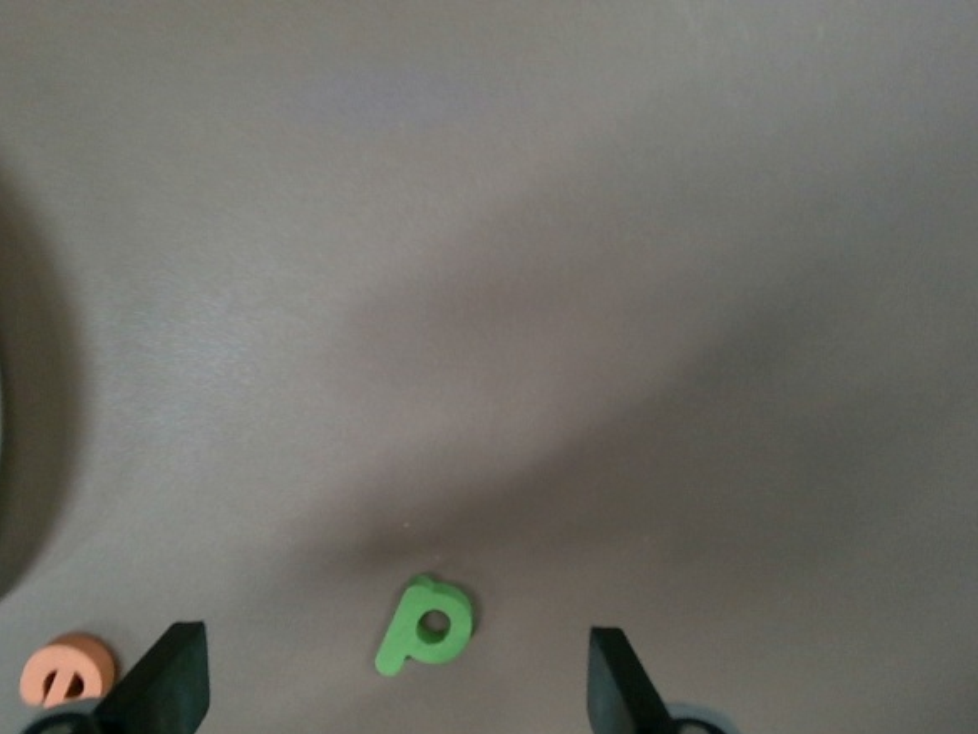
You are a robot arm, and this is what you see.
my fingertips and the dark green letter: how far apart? 44 mm.
